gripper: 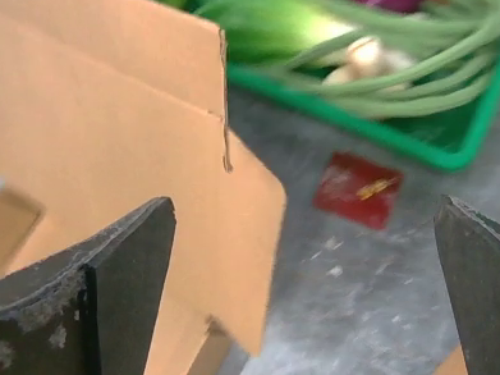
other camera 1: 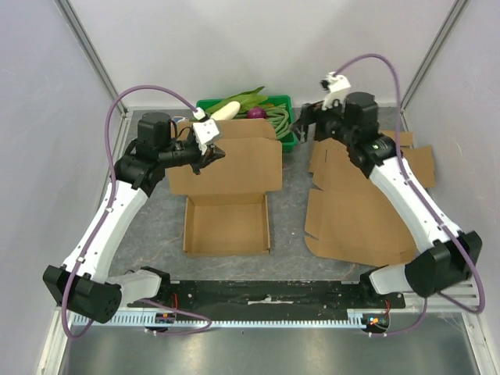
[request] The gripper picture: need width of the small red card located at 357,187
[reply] 7.0 centimetres
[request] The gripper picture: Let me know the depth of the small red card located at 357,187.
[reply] 46.5 centimetres
